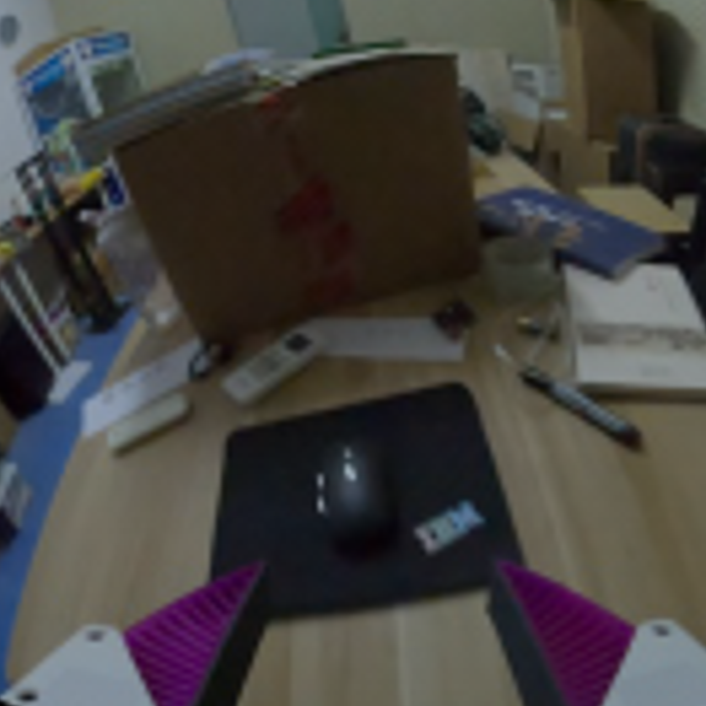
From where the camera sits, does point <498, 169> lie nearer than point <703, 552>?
No.

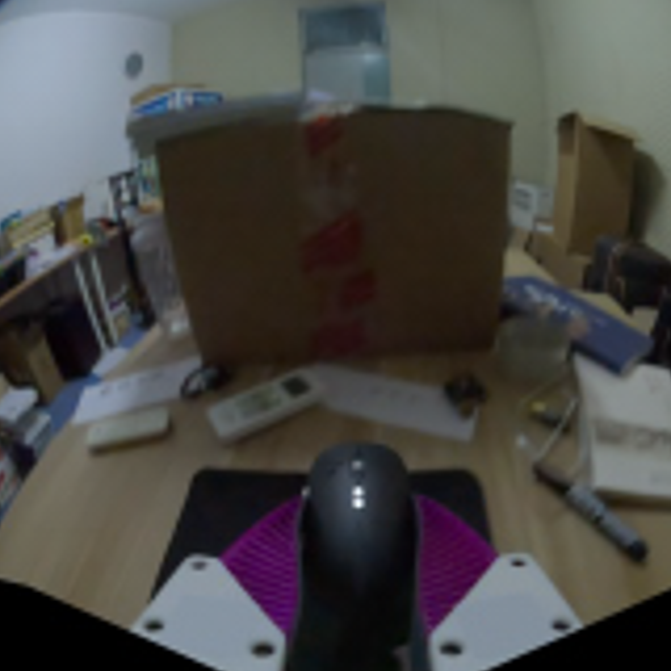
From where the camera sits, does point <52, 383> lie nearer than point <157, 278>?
No.

